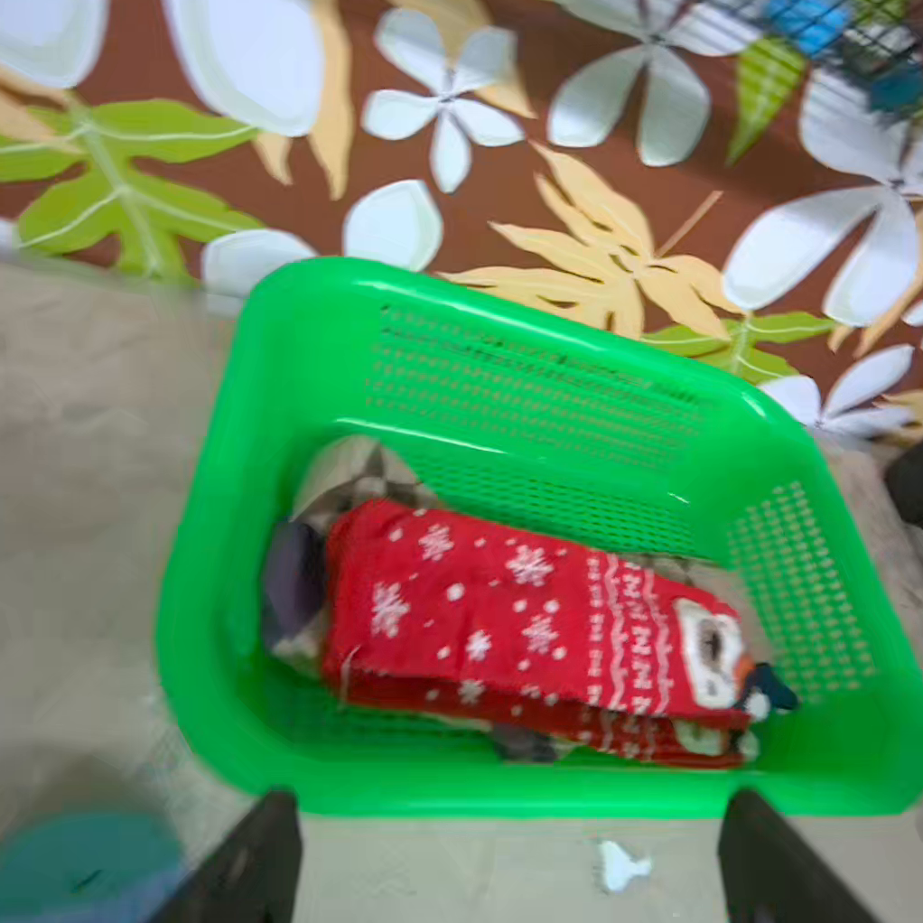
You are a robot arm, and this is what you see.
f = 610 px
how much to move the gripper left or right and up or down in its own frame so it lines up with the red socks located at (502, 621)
Left 0.8cm / down 10.4cm.
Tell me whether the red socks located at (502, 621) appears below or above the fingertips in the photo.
Above.
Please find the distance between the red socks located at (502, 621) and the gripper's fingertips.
20.2cm.
